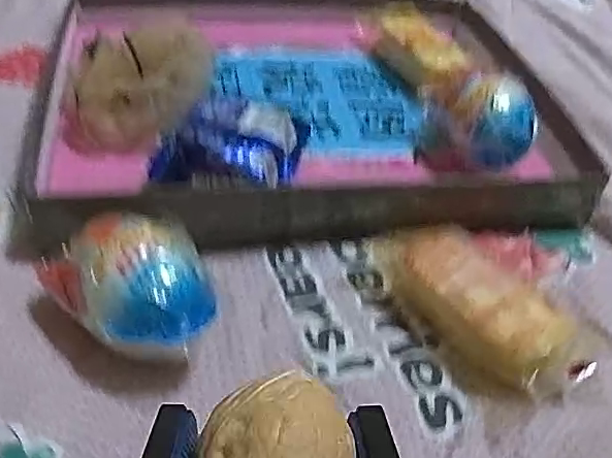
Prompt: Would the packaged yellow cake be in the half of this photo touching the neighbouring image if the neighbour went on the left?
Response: no

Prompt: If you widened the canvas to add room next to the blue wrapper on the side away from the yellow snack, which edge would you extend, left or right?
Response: left

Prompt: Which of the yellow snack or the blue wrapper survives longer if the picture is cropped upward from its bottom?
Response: the yellow snack

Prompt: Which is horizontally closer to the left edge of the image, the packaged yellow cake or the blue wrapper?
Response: the blue wrapper

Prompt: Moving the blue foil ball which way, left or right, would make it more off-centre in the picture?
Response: right

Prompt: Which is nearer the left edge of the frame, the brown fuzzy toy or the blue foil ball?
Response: the brown fuzzy toy

